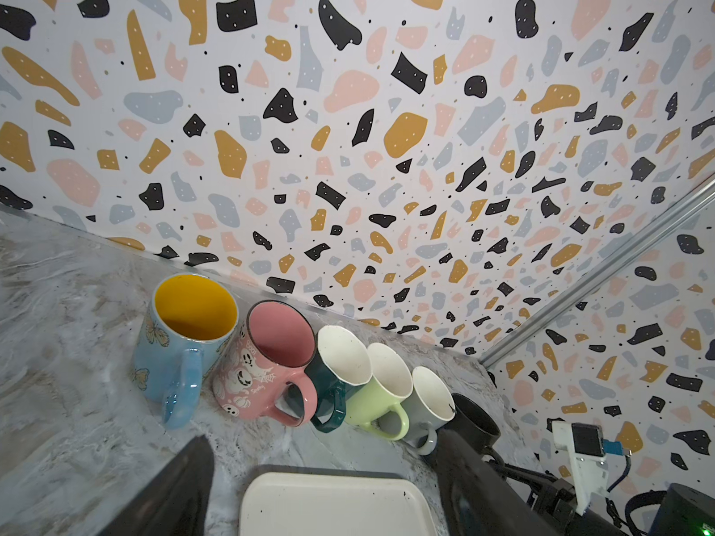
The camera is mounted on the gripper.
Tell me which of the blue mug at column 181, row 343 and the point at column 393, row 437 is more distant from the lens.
the point at column 393, row 437
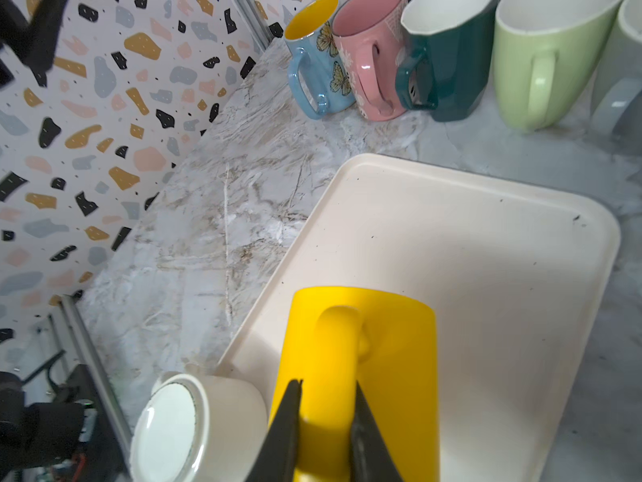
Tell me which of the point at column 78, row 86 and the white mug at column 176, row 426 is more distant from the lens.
the point at column 78, row 86
